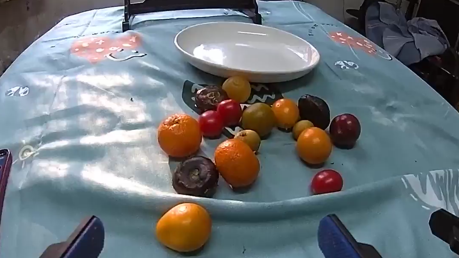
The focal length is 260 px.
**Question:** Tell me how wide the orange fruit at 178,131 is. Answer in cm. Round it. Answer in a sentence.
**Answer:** Side to side, the width of the orange fruit at 178,131 is about 4cm.

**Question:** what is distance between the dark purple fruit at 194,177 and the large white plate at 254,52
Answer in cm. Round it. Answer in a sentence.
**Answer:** The distance from the dark purple fruit at 194,177 to the large white plate at 254,52 is 33cm.

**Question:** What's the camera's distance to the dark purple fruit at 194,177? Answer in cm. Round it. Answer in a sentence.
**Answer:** From the lens, the dark purple fruit at 194,177 is about 23cm away.

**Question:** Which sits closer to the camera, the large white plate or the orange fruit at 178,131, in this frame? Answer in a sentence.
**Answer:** Of the large white plate and the orange fruit at 178,131, the lower depth value goes to the orange fruit.

